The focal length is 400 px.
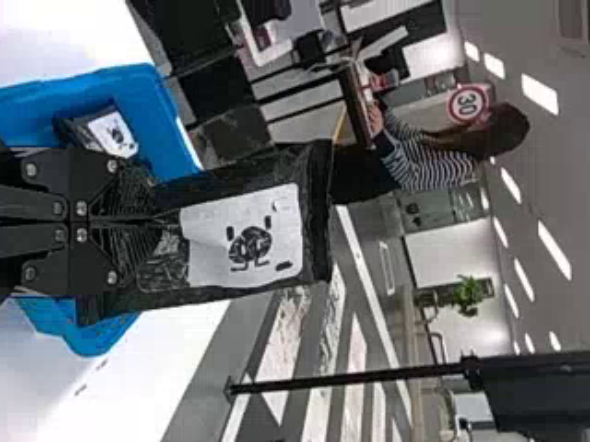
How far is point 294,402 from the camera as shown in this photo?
267.9 cm

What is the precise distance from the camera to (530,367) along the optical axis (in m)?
1.581

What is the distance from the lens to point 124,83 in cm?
49.4

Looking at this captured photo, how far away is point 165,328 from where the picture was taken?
0.549m

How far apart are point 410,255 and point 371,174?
7.165 m

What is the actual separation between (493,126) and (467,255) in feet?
24.057

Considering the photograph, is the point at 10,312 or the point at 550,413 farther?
the point at 550,413

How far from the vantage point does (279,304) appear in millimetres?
2799

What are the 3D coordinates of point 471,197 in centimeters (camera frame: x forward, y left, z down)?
(837.1, -365.1, -48.0)

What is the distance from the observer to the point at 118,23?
0.591 m

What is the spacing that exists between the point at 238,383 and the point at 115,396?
1.648m

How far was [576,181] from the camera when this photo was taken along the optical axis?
4438mm

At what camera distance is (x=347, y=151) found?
6.287 ft

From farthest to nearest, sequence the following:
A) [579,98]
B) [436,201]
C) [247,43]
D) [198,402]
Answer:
[436,201], [579,98], [198,402], [247,43]

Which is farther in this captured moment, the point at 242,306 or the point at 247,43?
the point at 242,306

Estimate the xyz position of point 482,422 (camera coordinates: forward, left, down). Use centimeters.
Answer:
(985.4, -457.8, 495.2)

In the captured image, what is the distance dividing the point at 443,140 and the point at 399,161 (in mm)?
218

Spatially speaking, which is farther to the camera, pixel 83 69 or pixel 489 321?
pixel 489 321

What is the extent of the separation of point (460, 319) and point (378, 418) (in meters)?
4.794

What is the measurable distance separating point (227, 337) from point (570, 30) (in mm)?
4022

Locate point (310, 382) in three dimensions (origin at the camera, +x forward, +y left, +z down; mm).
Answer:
(1848, -71, 745)

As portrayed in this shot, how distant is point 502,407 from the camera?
1573mm

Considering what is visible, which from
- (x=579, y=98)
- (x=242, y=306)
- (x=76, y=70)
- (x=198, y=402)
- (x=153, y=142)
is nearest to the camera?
(x=76, y=70)
